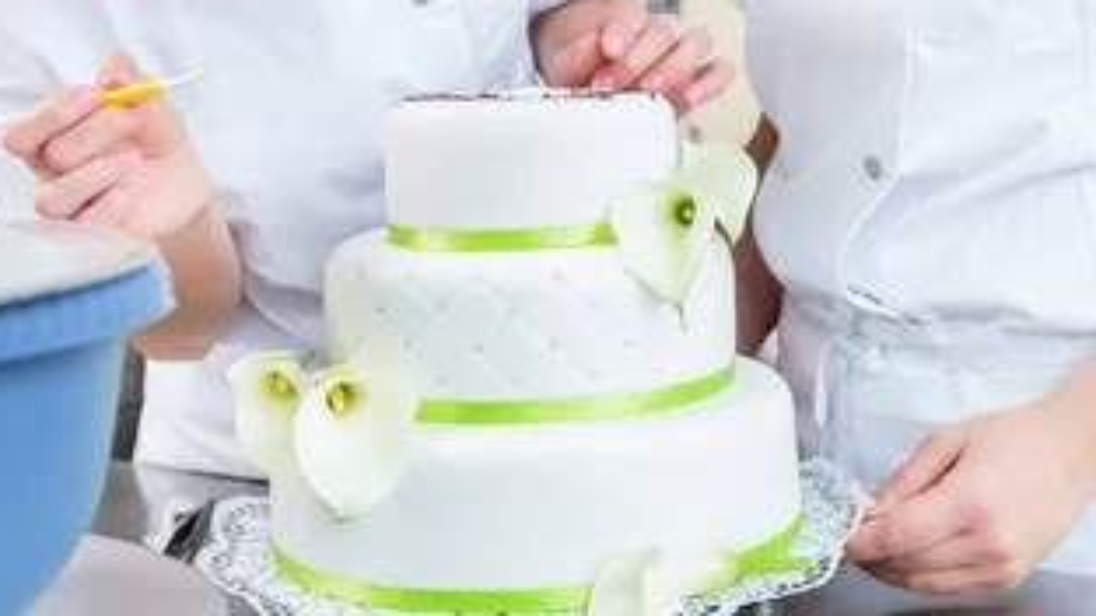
**How wide is the green ribbon on cake at (576,404), so I know how far to open the claw in meters?**
0.01m wide.

**How wide is the tiered white cake at (530,365), so I know how far to open the claw in meters?**
I'd say 0.26m.

**What is the true 3D distance from the green ribbon on cake at (576,404) to the tiered white cake at (530,365) in meters?**
It's about 0.03m.

